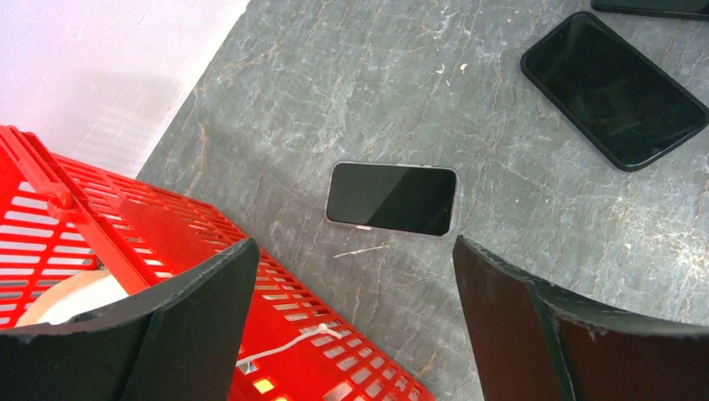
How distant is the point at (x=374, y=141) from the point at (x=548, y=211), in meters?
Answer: 0.197 m
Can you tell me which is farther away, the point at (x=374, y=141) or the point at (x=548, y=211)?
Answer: the point at (x=374, y=141)
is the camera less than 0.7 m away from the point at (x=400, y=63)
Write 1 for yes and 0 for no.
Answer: 1
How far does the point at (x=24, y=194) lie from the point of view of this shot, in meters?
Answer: 0.338 m
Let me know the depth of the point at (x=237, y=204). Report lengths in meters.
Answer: 0.495 m
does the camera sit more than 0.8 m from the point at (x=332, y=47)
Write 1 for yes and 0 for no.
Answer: 0
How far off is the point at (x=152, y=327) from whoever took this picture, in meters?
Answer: 0.072 m
